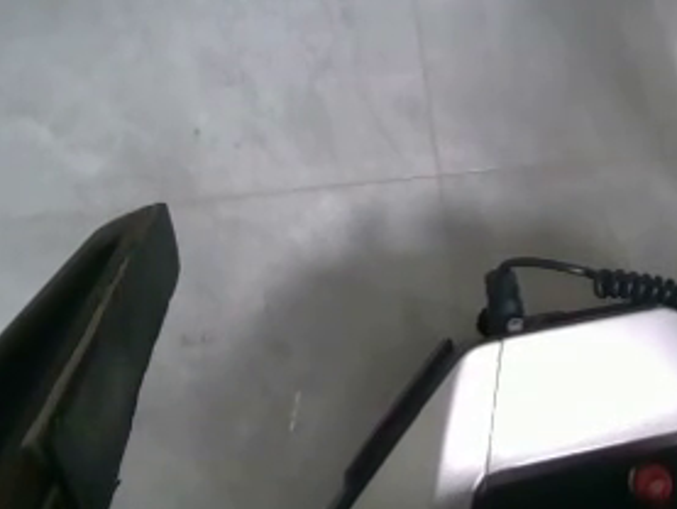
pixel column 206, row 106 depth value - 80.0 cm.
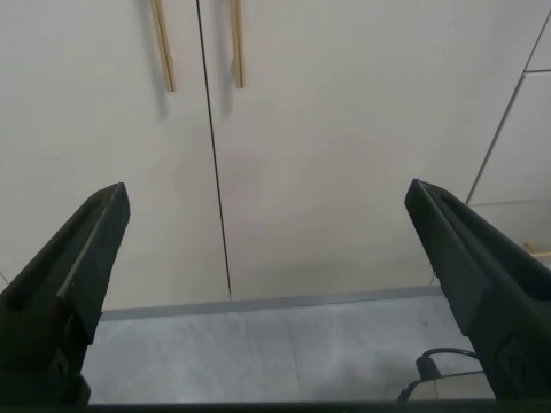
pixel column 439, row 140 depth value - 56.9 cm.
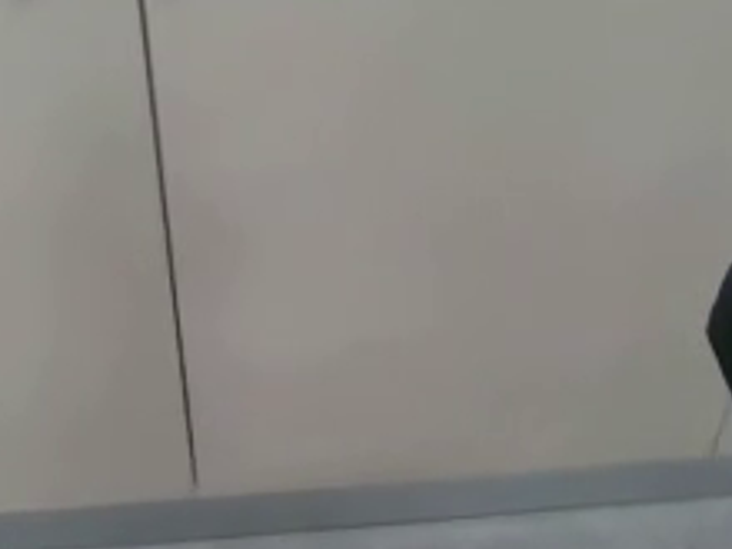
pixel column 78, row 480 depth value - 79.8 cm.
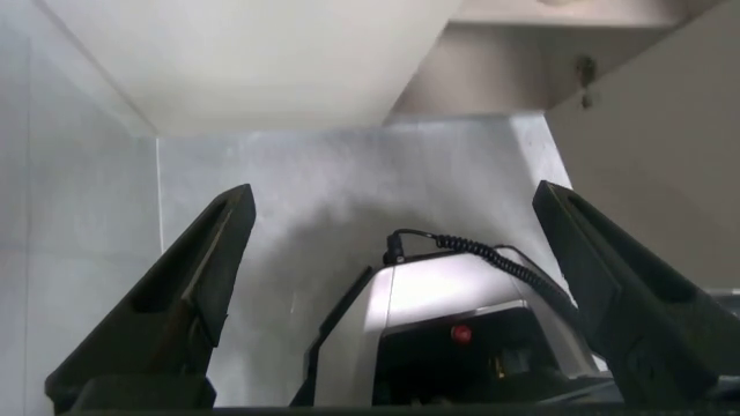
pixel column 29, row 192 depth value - 36.6 cm.
